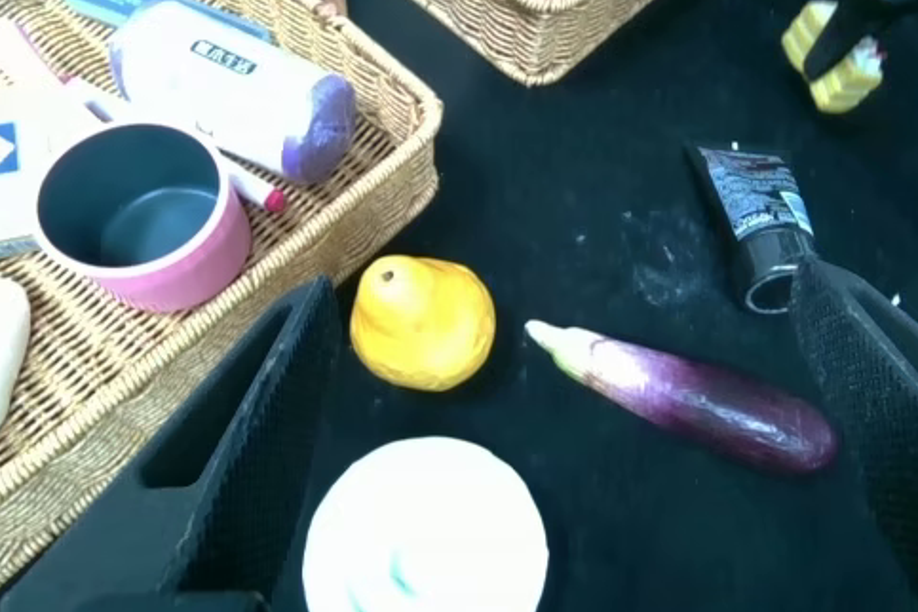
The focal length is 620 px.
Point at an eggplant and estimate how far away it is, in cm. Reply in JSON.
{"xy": [706, 403], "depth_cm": 31.3}
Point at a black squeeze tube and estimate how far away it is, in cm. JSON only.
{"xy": [765, 234], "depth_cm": 35.1}
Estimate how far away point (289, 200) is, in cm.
36.0
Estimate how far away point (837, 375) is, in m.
0.107
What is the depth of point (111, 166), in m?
0.313
